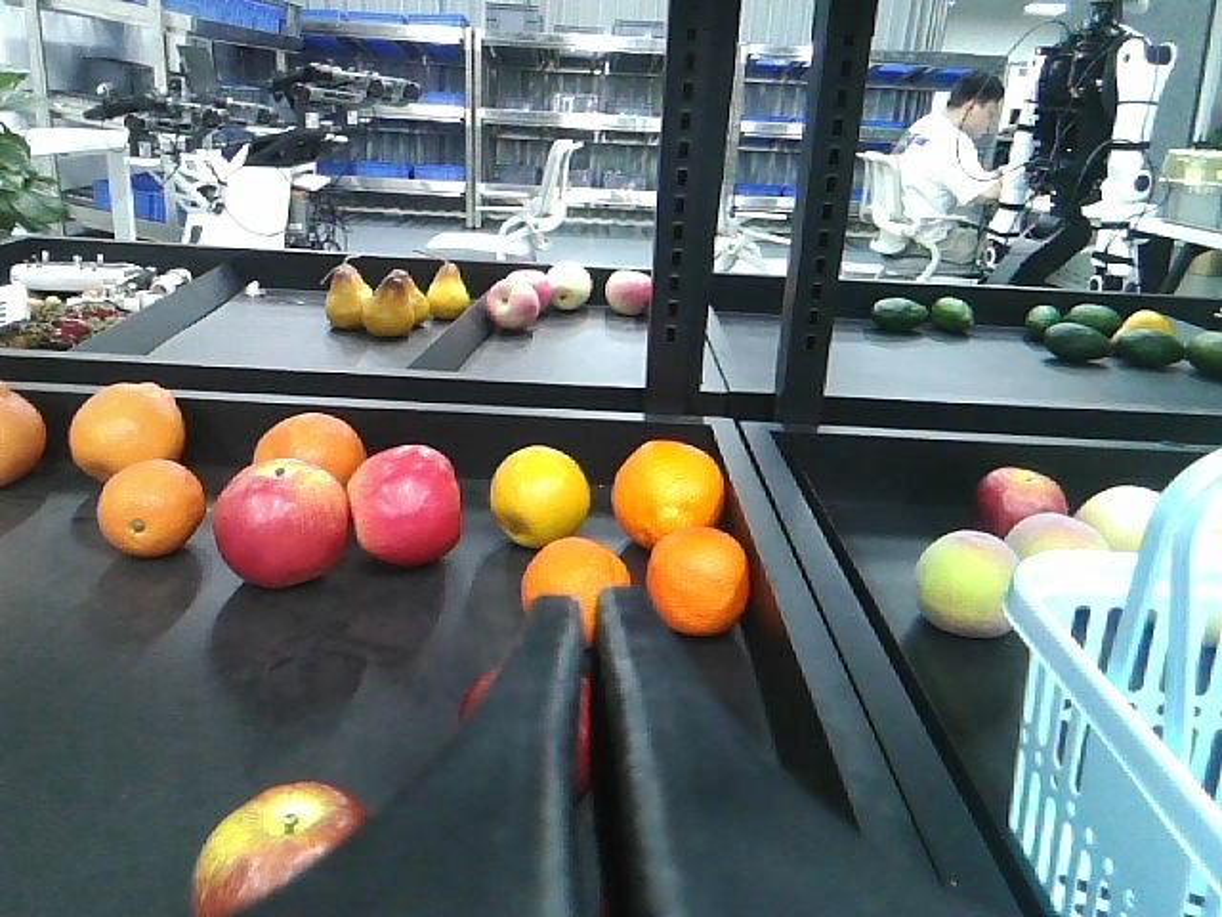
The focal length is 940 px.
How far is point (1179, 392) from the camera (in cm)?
133.0
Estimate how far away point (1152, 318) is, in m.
1.505
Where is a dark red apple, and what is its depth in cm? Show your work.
Pixel: (281, 526)
Edges: (269, 462), (294, 583)
Size in pixels = √((294 − 269)² + (583 − 462)²) = 124 px
Actual size ≈ 9.0 cm
Depth = focal length × actual size ÷ size in pixels = 940 × 9.0 ÷ 124 = 68.2 cm
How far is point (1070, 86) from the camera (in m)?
2.452
